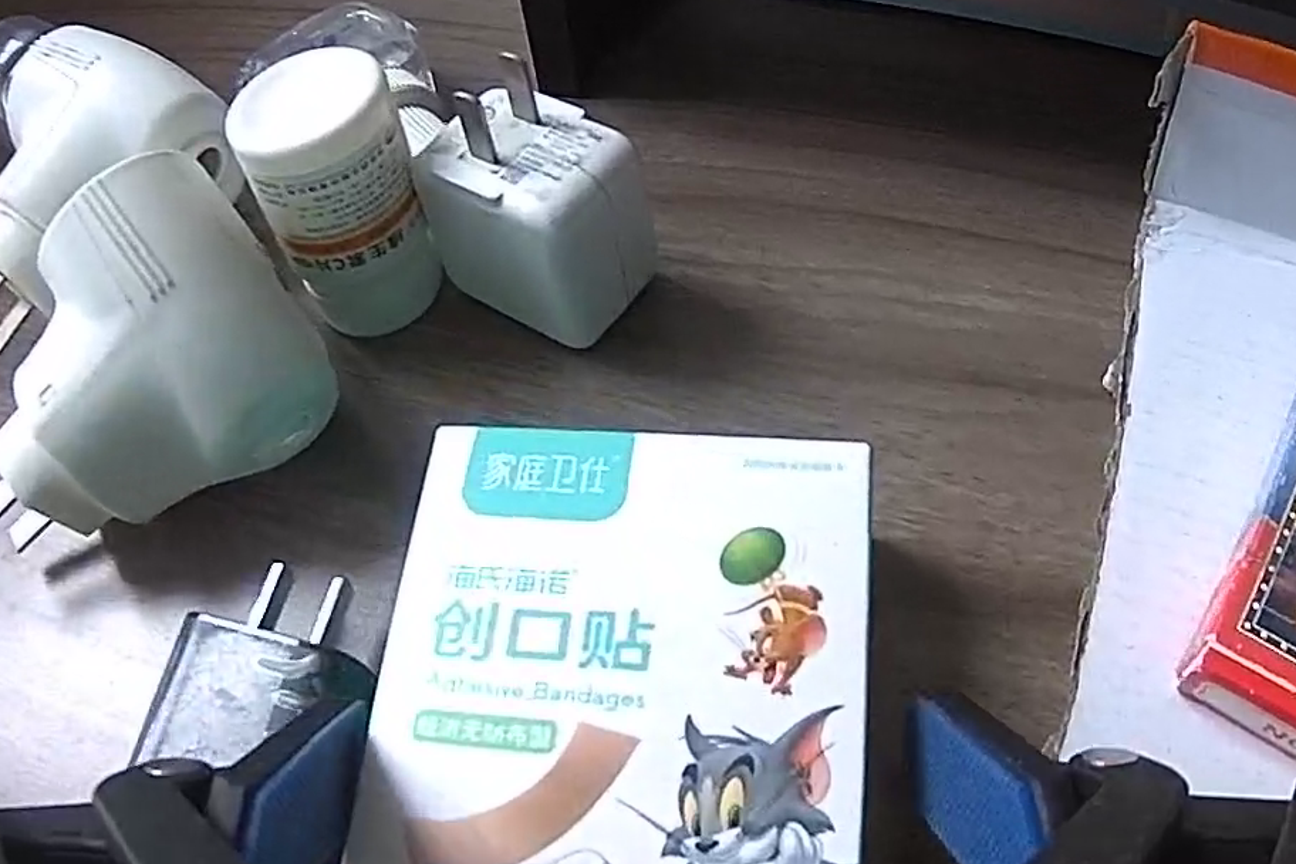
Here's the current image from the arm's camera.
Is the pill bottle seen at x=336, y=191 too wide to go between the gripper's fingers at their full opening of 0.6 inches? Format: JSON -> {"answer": true}
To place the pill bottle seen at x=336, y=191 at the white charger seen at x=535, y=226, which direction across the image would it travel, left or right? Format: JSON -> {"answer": "right"}
